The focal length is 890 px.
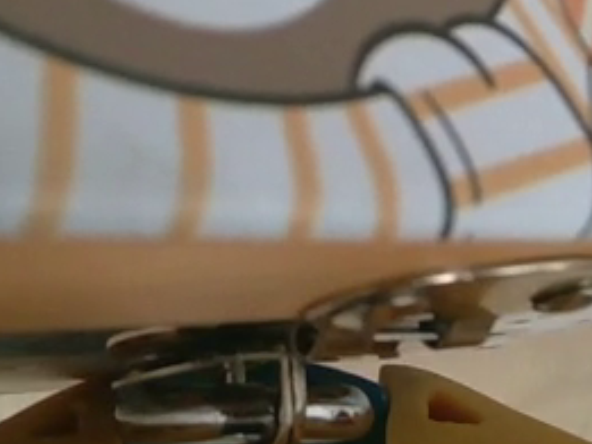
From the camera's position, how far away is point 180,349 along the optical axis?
7.7cm

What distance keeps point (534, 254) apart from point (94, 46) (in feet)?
0.100

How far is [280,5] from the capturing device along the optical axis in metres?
0.045

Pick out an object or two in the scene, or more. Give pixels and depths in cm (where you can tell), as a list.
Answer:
- tiny blue padlock (257, 442): 7.9 cm
- metal clasp (468, 304)

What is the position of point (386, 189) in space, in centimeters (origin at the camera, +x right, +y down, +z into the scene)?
(0.5, -0.2, 4.6)

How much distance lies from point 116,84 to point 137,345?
0.142ft

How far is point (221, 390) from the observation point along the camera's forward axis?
3.00 inches

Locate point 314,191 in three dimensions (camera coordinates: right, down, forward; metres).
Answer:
(0.001, -0.002, 0.043)

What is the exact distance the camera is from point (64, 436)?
8.3 centimetres

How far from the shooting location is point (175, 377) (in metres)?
0.077

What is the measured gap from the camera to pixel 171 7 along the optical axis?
1.61 inches

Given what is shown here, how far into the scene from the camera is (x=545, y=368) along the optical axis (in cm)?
26.3

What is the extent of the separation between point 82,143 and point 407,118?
0.019m

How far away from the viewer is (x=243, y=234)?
4.1cm
